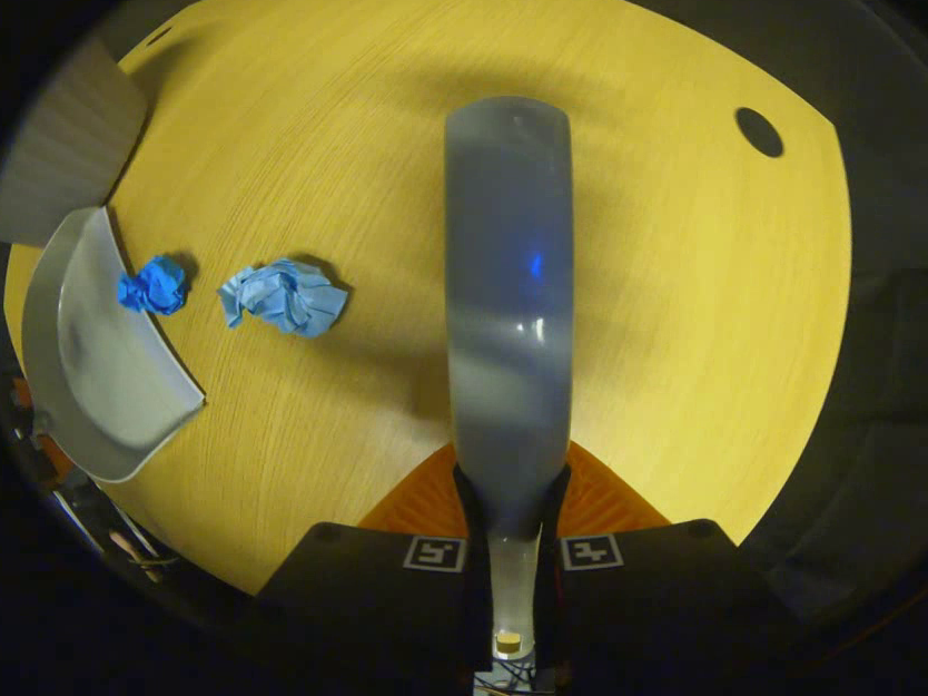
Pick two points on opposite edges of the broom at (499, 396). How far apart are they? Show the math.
Real span ≈ 3.6 cm
Edge pixels: (451, 397), (571, 396)
Span in pixels = √((571 − 451)² + (397 − 396)²) = 120 px
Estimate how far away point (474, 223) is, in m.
0.087
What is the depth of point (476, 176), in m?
0.084
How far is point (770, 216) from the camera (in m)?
0.198
